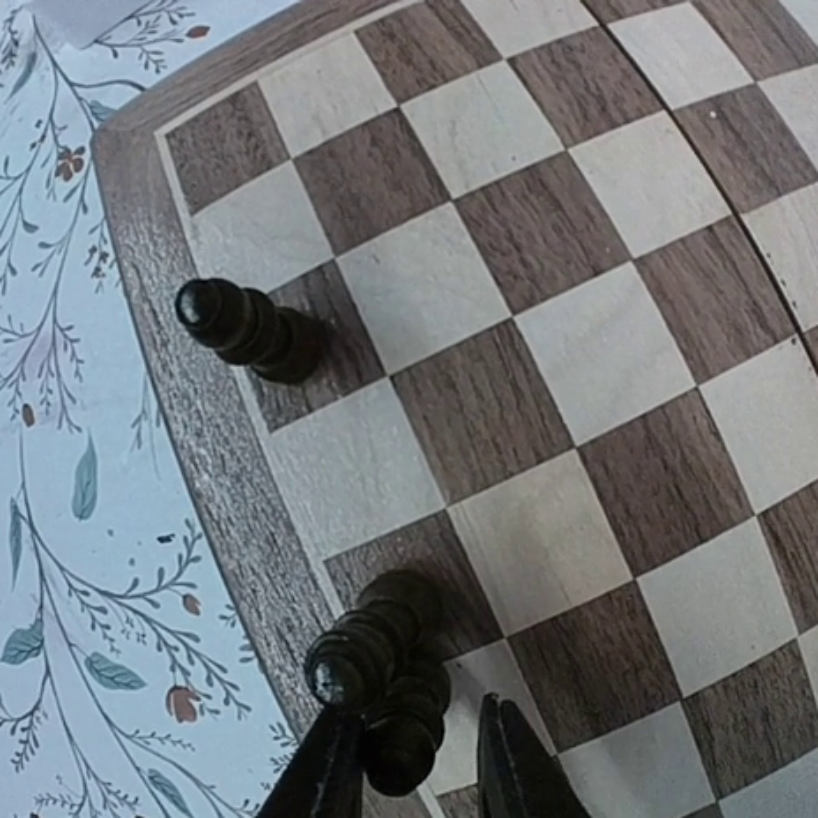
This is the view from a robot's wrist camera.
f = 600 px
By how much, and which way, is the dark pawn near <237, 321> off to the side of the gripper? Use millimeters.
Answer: 30mm left
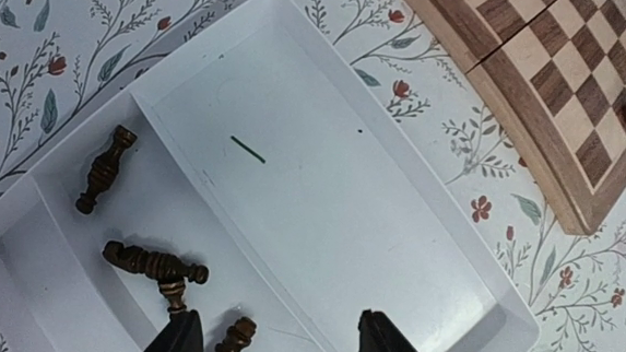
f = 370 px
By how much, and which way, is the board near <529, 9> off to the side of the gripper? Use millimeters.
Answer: 175mm right
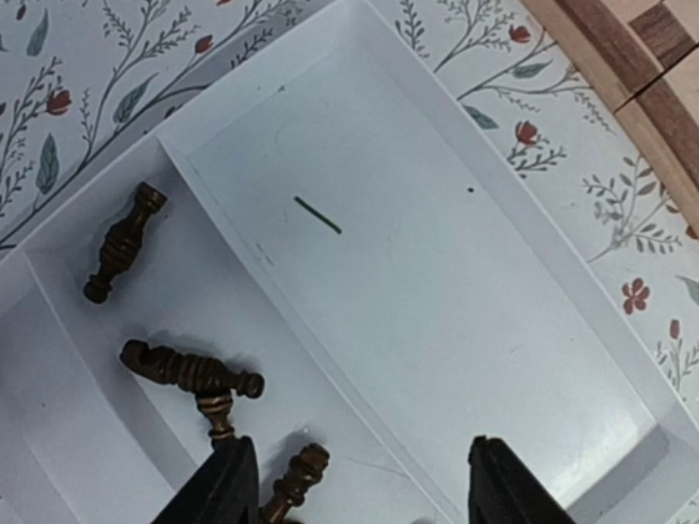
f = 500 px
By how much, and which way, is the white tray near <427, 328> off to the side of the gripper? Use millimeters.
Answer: 27mm right
